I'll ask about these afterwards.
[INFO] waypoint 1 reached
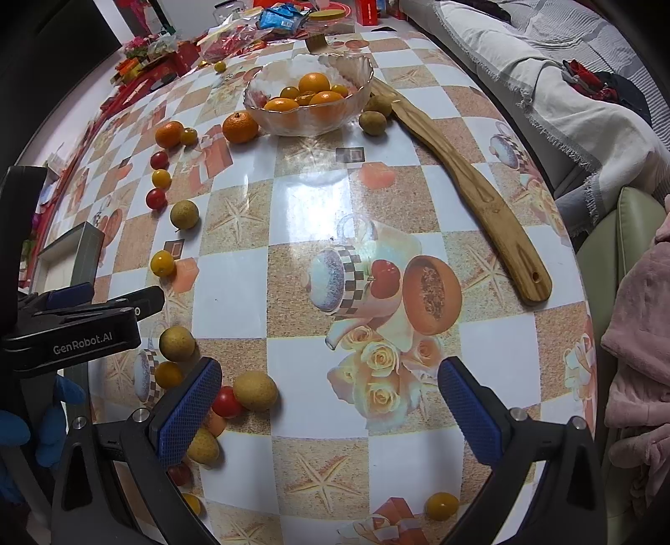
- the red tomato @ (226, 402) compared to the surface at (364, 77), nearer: the red tomato @ (226, 402)
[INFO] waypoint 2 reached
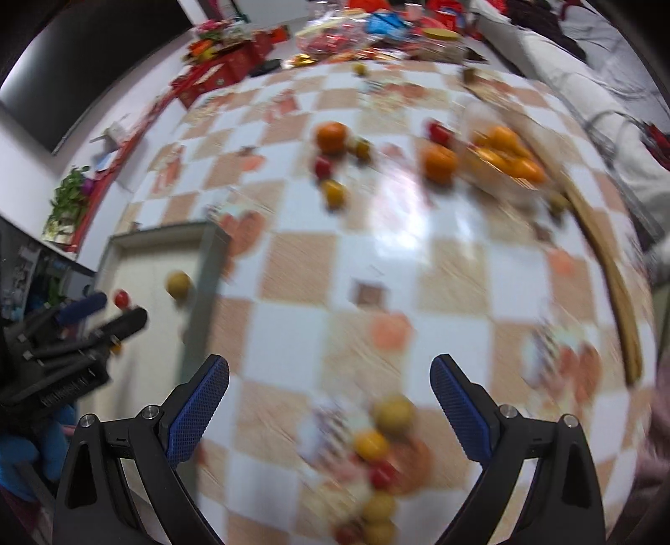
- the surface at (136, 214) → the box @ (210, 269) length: 236 mm
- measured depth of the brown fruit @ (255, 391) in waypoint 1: 137 mm
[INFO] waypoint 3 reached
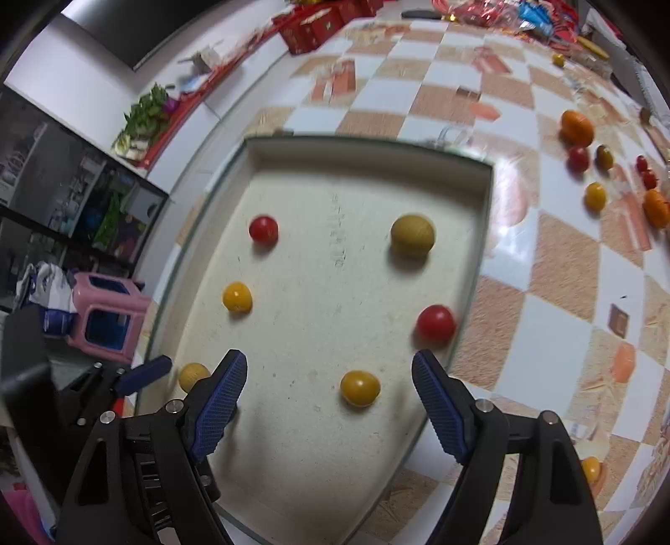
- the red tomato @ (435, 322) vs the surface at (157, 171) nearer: the red tomato @ (435, 322)
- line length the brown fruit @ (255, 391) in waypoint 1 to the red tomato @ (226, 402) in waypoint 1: 26 mm
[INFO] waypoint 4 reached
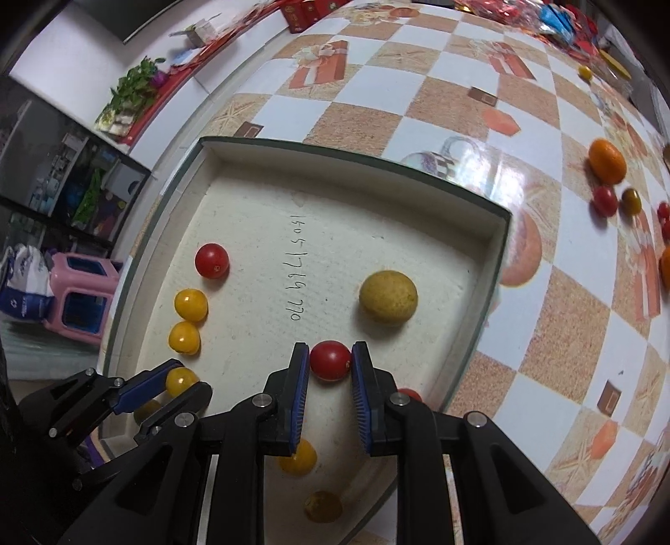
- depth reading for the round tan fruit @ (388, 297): 107 mm
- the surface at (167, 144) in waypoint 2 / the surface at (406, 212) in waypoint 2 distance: 449 mm
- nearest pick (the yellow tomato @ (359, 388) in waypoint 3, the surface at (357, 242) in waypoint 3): the yellow tomato @ (359, 388) in waypoint 3
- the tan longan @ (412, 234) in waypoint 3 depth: 139 mm
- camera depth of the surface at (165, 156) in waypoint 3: 1051 mm
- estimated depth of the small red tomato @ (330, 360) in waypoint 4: 115 mm
